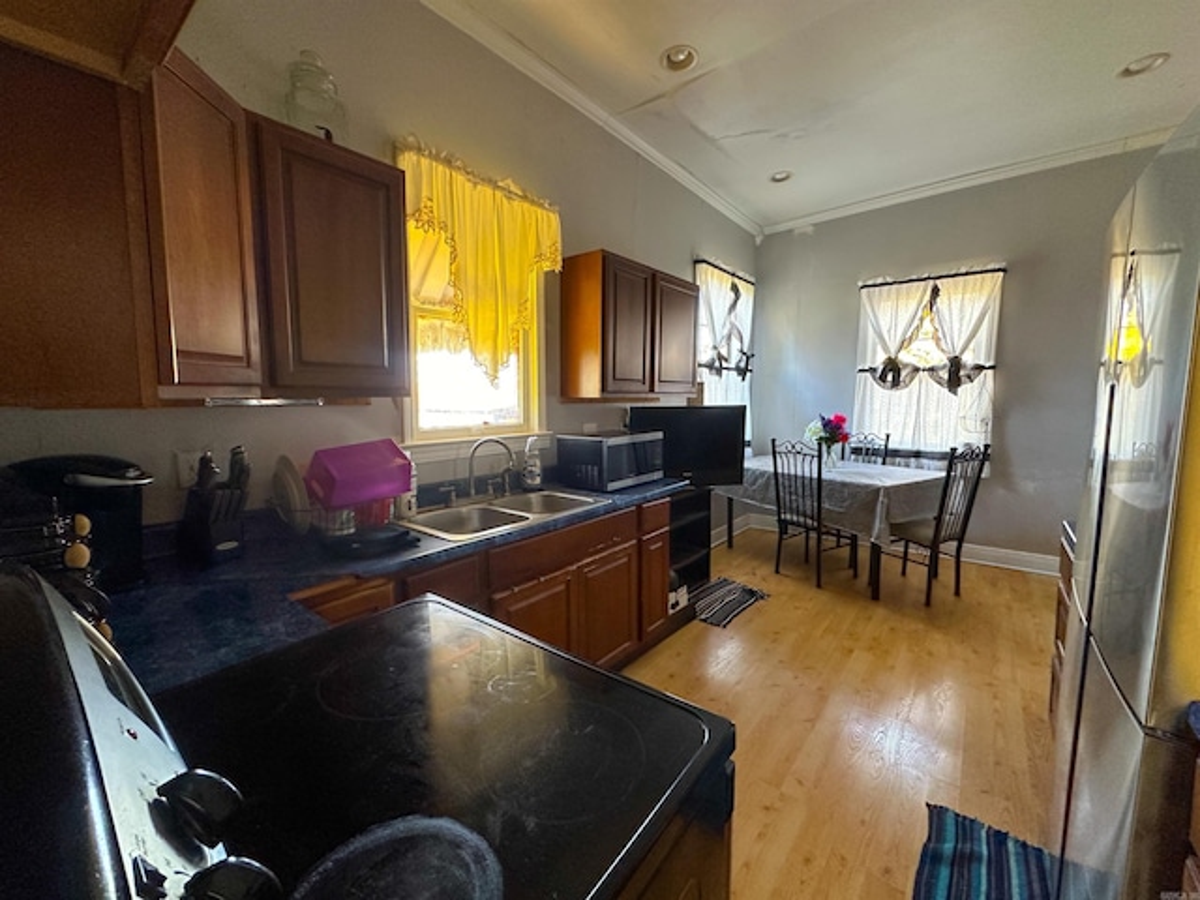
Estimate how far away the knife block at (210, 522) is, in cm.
142.3
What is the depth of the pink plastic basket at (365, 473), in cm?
170.3
